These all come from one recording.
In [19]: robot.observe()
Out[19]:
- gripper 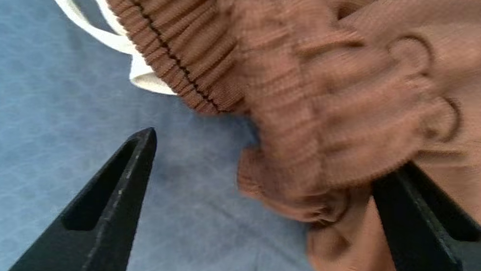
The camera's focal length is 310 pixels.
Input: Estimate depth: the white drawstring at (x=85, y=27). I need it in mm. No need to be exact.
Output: 122 mm
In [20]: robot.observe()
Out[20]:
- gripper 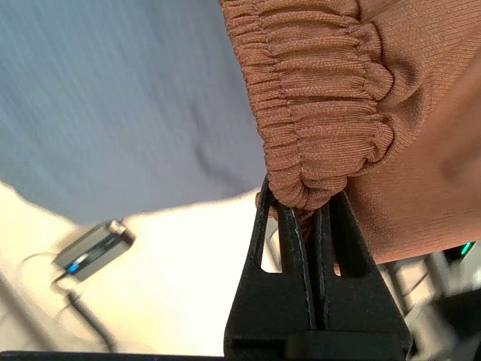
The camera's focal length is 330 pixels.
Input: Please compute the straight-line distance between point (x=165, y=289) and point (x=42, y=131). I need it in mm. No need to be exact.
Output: 979 mm
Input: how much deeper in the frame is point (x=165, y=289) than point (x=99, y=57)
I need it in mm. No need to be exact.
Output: 912 mm
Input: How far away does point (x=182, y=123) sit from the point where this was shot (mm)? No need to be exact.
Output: 246 mm
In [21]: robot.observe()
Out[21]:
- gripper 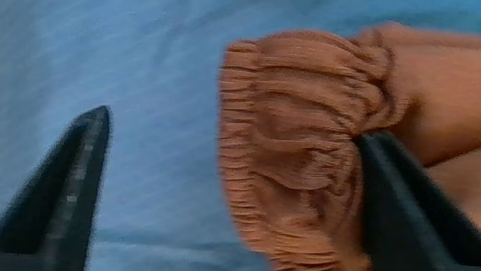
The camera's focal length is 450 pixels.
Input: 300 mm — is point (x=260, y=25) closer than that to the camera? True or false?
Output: true
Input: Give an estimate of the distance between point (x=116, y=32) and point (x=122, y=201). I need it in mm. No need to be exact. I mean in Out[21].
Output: 86 mm
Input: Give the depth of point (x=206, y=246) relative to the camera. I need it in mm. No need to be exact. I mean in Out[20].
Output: 1050 mm
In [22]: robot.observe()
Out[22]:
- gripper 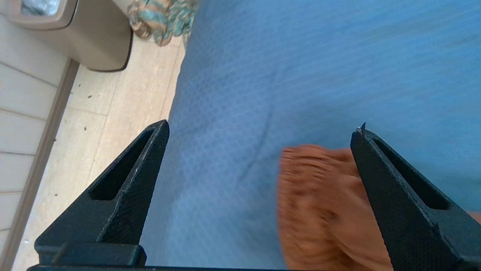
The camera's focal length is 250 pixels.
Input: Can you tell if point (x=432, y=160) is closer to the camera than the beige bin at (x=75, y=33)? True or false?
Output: true
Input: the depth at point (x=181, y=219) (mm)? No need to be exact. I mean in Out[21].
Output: 235 mm
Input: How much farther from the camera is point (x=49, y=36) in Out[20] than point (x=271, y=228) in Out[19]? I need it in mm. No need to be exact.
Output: 70 mm
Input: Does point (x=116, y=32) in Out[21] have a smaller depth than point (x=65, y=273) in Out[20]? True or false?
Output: true
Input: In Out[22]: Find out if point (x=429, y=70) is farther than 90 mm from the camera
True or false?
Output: true
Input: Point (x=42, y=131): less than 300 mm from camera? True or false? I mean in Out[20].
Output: true
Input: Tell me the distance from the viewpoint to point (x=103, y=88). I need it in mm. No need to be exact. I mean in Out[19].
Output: 127 mm
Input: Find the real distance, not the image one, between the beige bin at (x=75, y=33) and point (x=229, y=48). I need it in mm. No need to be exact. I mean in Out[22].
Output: 731 mm
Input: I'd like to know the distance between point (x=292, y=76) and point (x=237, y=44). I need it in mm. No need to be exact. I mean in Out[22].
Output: 62 mm
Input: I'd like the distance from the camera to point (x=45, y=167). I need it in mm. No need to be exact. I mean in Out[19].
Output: 124 mm
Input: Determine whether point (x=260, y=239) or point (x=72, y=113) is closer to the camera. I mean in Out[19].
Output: point (x=72, y=113)
